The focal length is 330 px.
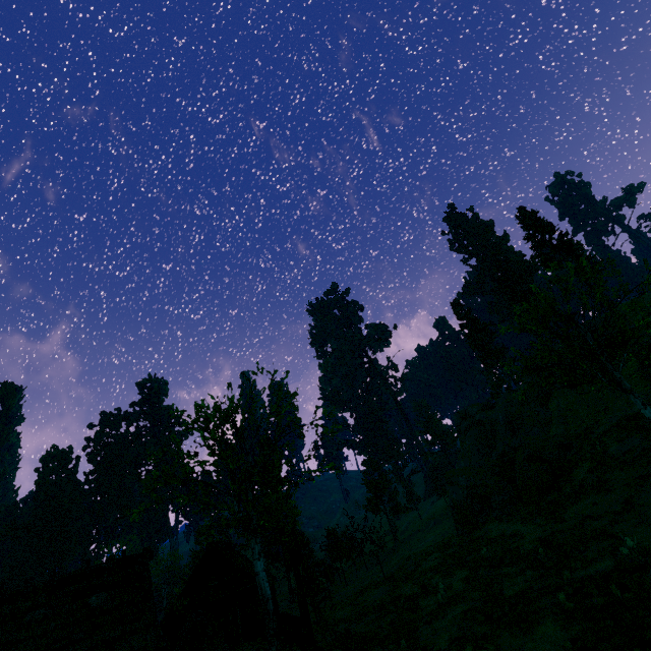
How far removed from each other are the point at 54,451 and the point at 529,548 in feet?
282

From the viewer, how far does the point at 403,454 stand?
71.3 m

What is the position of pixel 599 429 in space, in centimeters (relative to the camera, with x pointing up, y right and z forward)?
(-808, 2124, 2522)

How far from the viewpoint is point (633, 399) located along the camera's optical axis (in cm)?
1492

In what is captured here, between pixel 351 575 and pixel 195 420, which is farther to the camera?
pixel 351 575

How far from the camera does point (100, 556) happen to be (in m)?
68.1

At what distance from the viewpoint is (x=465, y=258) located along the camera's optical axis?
6538 cm

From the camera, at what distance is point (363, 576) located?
3947 cm

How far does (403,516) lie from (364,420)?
21.9m

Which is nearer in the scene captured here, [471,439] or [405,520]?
[471,439]

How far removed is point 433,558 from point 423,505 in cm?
4968

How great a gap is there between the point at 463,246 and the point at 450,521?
2102 inches

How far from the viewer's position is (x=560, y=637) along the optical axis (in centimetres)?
772

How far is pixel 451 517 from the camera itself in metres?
41.8

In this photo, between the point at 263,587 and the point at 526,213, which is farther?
the point at 526,213

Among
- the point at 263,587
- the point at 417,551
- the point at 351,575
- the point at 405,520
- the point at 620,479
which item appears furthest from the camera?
the point at 405,520

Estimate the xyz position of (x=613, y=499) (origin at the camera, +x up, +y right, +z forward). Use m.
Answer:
(-8.49, 14.04, 15.84)

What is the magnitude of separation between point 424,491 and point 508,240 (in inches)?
2211

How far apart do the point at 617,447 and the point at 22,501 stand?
11541 centimetres

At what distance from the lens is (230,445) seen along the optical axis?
24109mm

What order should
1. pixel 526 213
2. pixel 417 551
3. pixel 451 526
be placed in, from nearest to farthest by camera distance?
pixel 417 551 < pixel 451 526 < pixel 526 213

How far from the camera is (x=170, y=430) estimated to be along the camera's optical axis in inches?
3086

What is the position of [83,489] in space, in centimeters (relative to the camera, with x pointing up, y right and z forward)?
(-3492, -5135, 6919)
